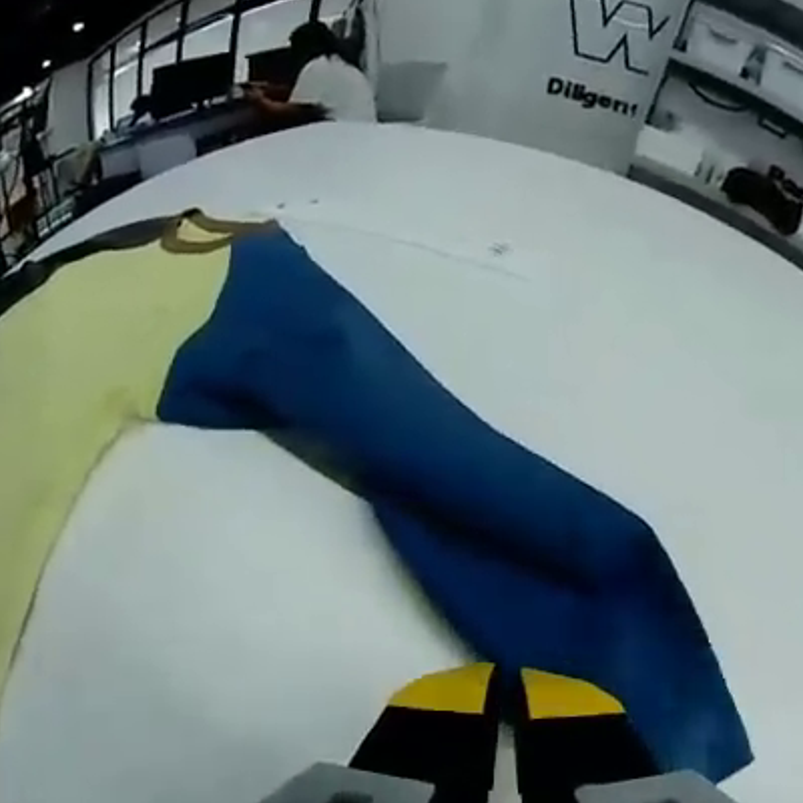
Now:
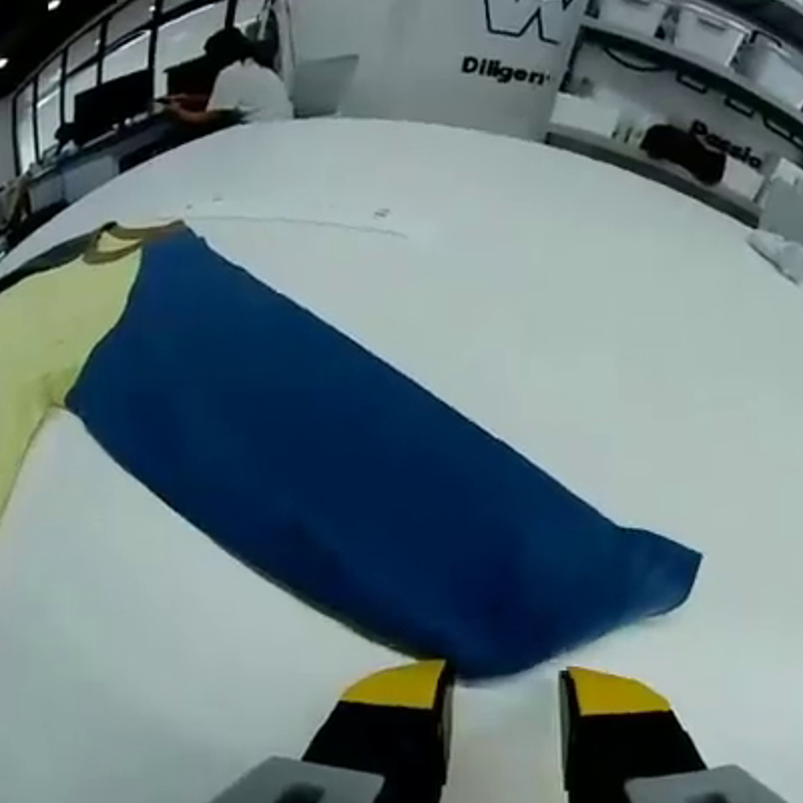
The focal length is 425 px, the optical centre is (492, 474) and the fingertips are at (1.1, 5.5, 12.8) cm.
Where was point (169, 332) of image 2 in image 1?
[262, 342]
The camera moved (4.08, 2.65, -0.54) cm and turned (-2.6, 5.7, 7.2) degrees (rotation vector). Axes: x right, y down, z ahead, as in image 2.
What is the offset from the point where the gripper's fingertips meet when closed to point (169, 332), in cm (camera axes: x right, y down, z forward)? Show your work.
In image 1: (262, 342)
Lens distortion: too large to triangulate
Depth by eye: about 17.4 cm
Right of the camera: about -17.8 cm
Down from the camera: about -7.9 cm
From the fingertips = (right, down, depth) - fingertips = (-17.8, -7.9, 17.4) - (1.1, 5.5, 12.8) = (-18.9, -13.4, 4.6) cm
Between the fingers? no
